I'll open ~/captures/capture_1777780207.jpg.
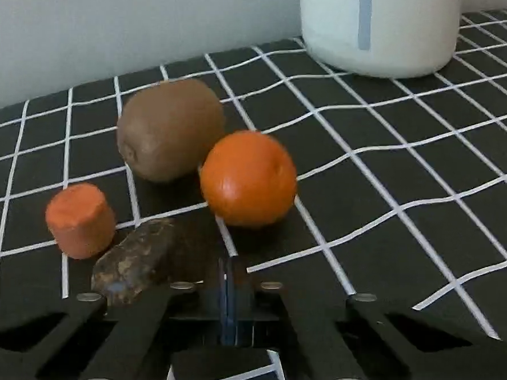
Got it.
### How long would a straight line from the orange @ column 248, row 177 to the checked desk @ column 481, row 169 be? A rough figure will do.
About 14 cm.

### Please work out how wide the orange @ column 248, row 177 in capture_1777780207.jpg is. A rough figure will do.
About 4 cm.

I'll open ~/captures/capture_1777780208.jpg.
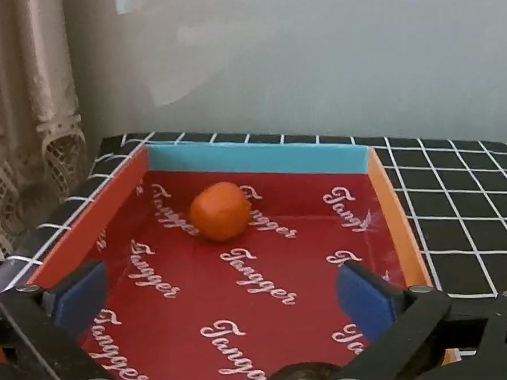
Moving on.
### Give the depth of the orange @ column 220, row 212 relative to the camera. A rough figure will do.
About 28 cm.

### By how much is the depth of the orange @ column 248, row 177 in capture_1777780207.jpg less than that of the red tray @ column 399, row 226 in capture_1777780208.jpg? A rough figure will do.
3 cm.

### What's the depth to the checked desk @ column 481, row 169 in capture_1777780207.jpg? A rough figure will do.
About 21 cm.

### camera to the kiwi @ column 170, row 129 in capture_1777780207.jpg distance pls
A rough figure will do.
About 20 cm.

